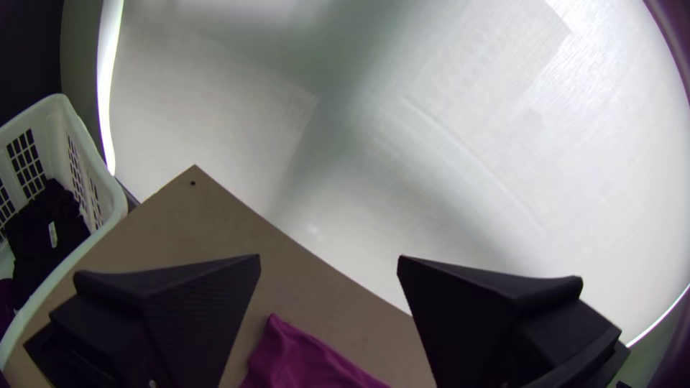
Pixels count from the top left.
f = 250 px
How far does the camera sit from the shirt @ (x=309, y=356)? Answer: 21.4 centimeters.
In this picture, how far from the camera is the spot at pixel (x=317, y=184)? Answer: 33.7 centimeters.
What's the depth of the spot at pixel (x=241, y=189) in this frame? Answer: 38.9 centimeters.
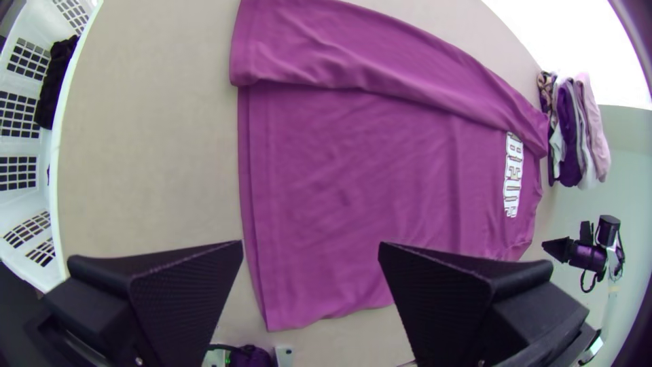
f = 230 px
How far does the camera sit from the spot at pixel (x=253, y=139)? Answer: 20.9 centimeters.
In this picture, how far from the camera is the spot at pixel (x=123, y=194)? Answer: 18.3 centimeters.
What's the depth of the spot at pixel (x=478, y=113) in this frame? Answer: 27.5 centimeters.
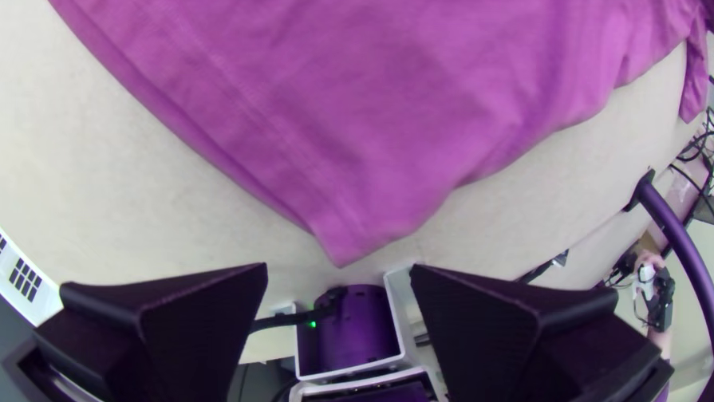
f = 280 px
How far does the camera sit from the spot at pixel (x=463, y=230)? Answer: 15.5 centimeters.
In this picture, how far from the camera is the t-shirt @ (x=350, y=179)? Answer: 11.2 centimeters.
What's the depth of the spot at pixel (x=309, y=284) in this frame? Answer: 16.6 centimeters.
